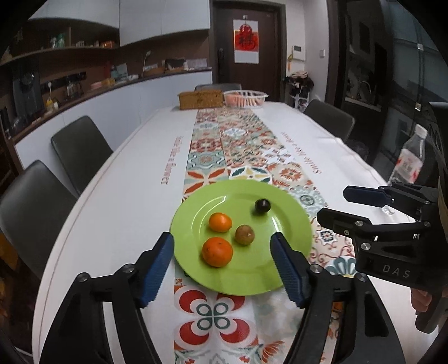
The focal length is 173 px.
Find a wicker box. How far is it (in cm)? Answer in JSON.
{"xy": [201, 99], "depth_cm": 86.9}
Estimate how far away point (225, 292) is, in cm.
17.3
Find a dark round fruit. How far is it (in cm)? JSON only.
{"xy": [262, 206], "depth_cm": 27.1}
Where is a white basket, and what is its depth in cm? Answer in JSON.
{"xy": [245, 98], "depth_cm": 86.8}
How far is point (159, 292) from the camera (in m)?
0.189
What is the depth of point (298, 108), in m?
1.826
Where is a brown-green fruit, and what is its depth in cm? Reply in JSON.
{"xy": [244, 234], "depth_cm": 22.9}
